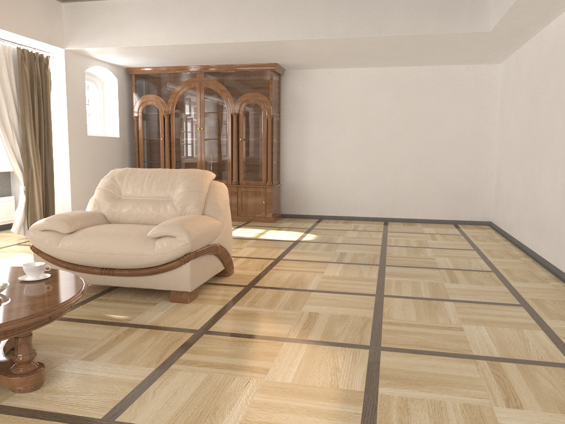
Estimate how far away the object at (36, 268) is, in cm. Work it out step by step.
Opposite edges: (23, 270), (50, 267)
Actual size ≈ 13.7 cm
Size in the image = √((50 − 23)² + (270 − 267)²) = 27 px
Focal length ≈ 490 px
Distance from the camera = focal length × actual size ÷ size in the image = 490 × 13.7 ÷ 27 = 248.6 cm
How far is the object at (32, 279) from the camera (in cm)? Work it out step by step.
Opposite edges: (18, 278), (50, 276)
Actual size ≈ 16.6 cm
Size in the image = √((50 − 18)² + (278 − 276)²) = 32 px
Distance from the camera = focal length × actual size ÷ size in the image = 490 × 16.6 ÷ 32 = 254.2 cm
